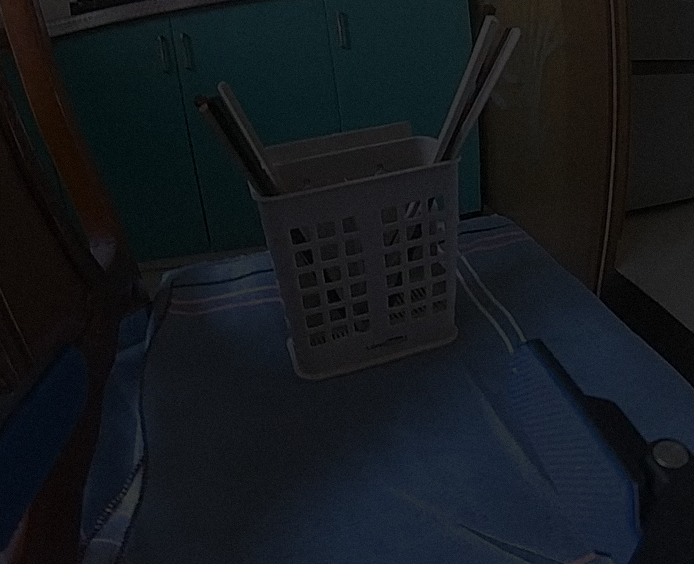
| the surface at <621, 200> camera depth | 46 inches. |
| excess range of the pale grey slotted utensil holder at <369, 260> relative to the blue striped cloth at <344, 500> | 3 inches. |
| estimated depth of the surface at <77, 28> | 44 inches. |
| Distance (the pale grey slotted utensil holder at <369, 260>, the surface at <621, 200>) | 42 inches. |
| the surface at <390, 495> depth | 11 inches. |
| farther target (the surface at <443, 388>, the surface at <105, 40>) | The surface at <105, 40>. |
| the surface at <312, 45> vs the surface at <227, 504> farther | The surface at <312, 45>. |
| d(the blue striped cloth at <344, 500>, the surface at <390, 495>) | 1 inch. |
